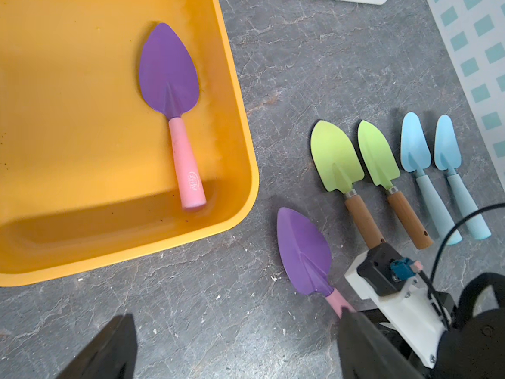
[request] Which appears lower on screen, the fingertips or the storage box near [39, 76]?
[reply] the fingertips
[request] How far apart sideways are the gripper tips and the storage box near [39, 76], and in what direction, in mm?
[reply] left 199 mm
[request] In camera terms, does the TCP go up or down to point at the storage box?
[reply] up
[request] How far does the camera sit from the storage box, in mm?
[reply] roughly 298 mm
